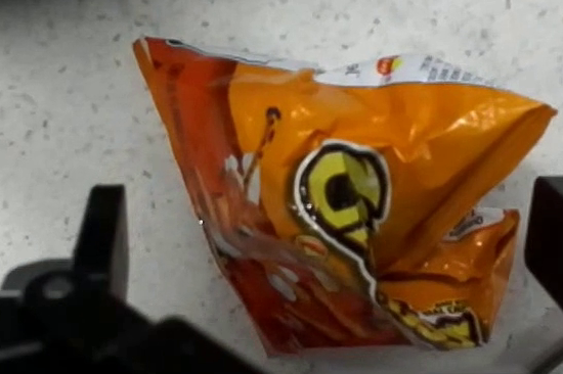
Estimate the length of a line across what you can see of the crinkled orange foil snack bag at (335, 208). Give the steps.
Actual span ~ 8.4 cm
Edge pixels: (327, 346), (345, 67)
Span in pixels = sqrt((345 - 327)**2 + (346 - 67)**2) = 280 px
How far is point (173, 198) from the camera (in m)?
0.26
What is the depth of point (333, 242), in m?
0.19
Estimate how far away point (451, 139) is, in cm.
18.2
